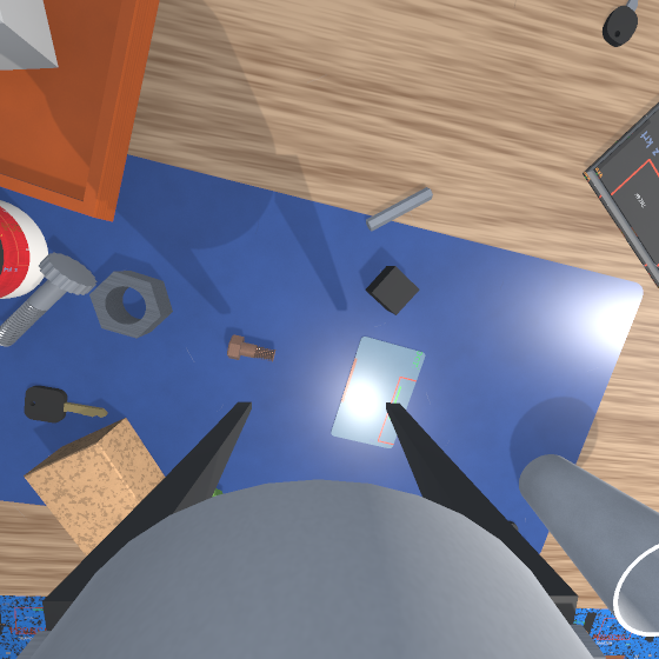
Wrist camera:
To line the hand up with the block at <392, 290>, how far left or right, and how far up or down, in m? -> 0.049 m to the right; 0.059 m up
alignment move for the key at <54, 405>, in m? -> 0.192 m to the left; 0.024 m down
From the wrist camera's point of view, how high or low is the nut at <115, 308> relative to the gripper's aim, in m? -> 0.047 m up
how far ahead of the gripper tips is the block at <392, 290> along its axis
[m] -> 0.053 m
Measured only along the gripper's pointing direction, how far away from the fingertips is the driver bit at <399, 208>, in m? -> 0.067 m
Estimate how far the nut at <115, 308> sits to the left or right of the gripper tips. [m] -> 0.137 m to the left
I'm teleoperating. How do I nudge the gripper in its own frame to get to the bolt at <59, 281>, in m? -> 0.157 m to the left; 0.065 m up; 0.036 m forward
